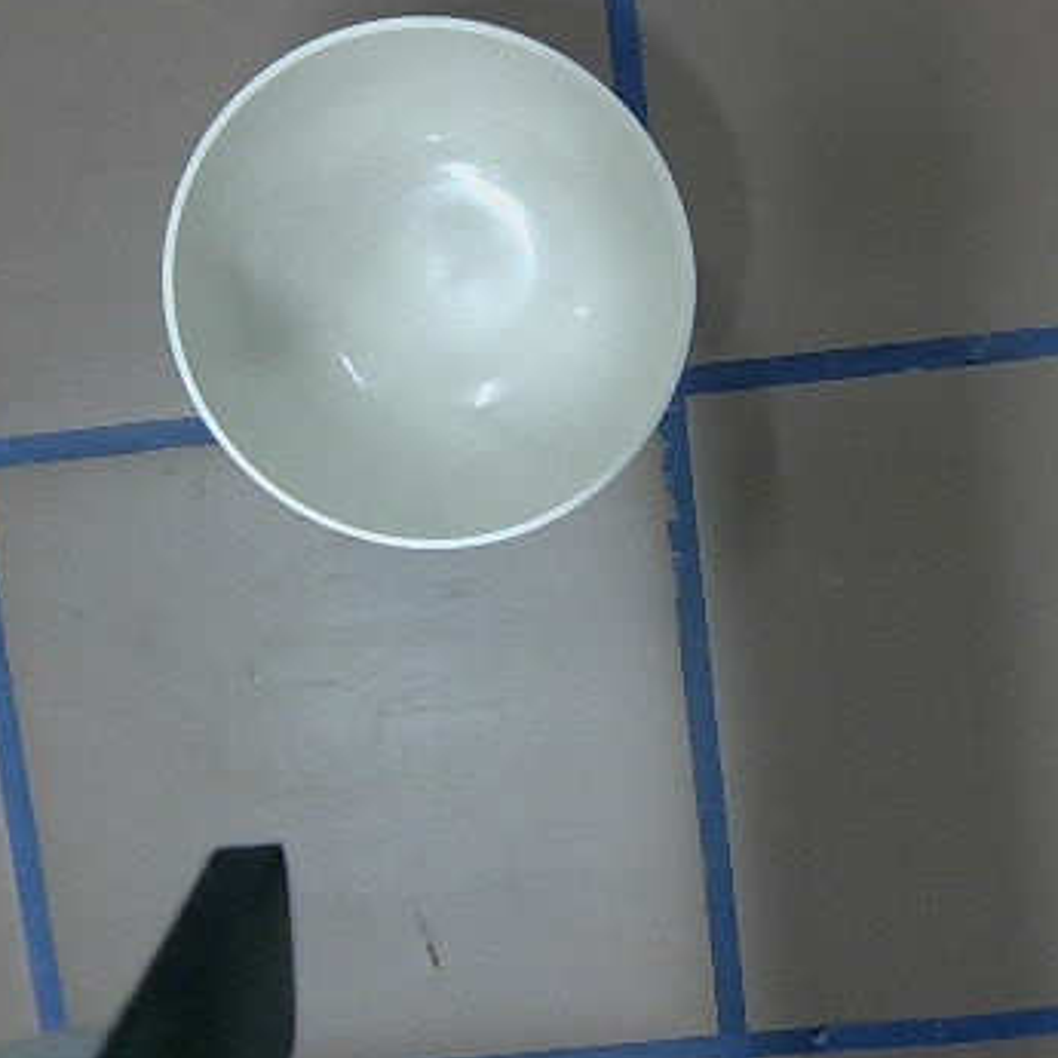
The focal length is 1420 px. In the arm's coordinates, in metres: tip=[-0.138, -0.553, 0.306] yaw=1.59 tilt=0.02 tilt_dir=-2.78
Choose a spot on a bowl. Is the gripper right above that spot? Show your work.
Bowl: at (430, 246)
Going straight down, the gripper lands at: (658, 442)
Gap right in the image ~ -0.074 m
Gap up in the image ~ 0.067 m
Image right, in the arm's axes = (cos(yaw), sin(yaw)) = (cos(1.59), sin(1.59)) = (-0.019, 1.000)
Image up, in the arm's axes = (-sin(yaw), cos(yaw)) = (-1.000, -0.019)
Move = gap right * image right + gap up * image up = -0.074 * (-0.019, 1.000) + 0.067 * (-1.000, -0.019) = (-0.066, -0.075) m
Goal = tip + move = (-0.138, -0.553) + (-0.066, -0.075) = (-0.204, -0.628) m
Distance to move = sqrt((-0.066)**2 + (-0.075)**2) = 0.100 m
Lined up (within 0.02 m)? 0.100 >= 0.02, so no
